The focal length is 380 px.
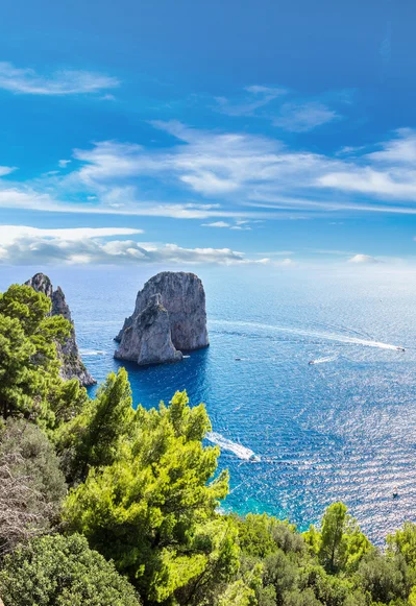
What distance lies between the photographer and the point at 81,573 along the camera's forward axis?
13.1 m

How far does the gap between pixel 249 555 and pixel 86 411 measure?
17.5 meters

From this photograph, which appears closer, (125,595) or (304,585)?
(125,595)

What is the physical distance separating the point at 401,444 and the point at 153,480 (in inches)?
2728

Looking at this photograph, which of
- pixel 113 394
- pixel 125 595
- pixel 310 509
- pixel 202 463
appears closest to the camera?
pixel 125 595

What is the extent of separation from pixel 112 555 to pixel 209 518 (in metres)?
7.92

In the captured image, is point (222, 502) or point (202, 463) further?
point (222, 502)

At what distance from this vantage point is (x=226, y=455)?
67116mm

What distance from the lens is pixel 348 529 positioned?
37.4 meters

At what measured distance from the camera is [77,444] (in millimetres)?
26549

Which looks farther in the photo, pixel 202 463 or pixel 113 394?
pixel 113 394

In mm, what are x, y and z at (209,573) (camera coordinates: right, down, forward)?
(50, 13925, 19481)

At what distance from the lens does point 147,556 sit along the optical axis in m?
16.6

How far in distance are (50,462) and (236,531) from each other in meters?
11.0

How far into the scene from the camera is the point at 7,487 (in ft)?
52.0

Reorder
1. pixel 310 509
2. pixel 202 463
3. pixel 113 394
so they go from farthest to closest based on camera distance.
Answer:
pixel 310 509 → pixel 113 394 → pixel 202 463

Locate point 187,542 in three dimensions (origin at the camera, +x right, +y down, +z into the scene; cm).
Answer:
(-103, 1183, 1863)

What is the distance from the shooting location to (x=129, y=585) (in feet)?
47.5

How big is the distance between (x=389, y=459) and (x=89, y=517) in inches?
2565

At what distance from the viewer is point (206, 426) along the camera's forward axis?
2260 cm

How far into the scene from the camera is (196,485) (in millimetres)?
18179

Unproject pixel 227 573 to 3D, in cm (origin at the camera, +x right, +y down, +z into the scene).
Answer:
(101, 1386, 1939)

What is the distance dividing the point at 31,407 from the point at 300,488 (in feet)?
151
